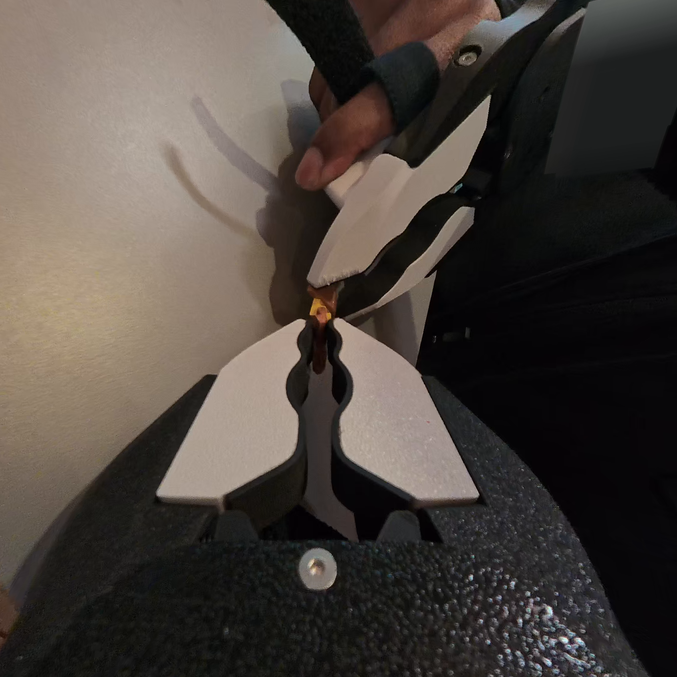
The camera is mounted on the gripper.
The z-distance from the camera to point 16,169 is 9.4 centimeters.
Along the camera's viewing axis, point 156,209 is 12.3 centimeters out.
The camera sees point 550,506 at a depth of 6.3 centimeters.
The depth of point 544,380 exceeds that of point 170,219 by 8.2 centimeters.
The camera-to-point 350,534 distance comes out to 15.5 centimeters.
